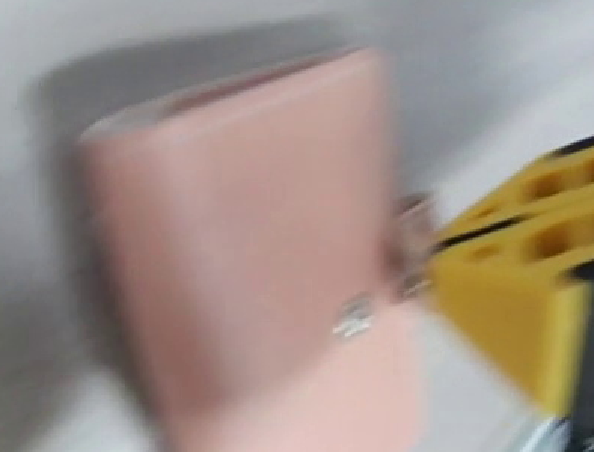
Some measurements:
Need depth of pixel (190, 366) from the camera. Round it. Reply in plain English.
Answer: The camera depth at pixel (190, 366) is 4 inches.
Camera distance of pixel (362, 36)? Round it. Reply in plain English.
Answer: The camera depth at pixel (362, 36) is 6 inches.
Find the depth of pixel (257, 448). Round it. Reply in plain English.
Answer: From the viewpoint of this photo, pixel (257, 448) is 5 inches away.
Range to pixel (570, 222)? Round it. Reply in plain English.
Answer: From where the picture was taken, pixel (570, 222) is about 5 inches away.
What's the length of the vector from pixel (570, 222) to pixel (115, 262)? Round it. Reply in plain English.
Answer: The direct distance between pixel (570, 222) and pixel (115, 262) works out to 3 inches.
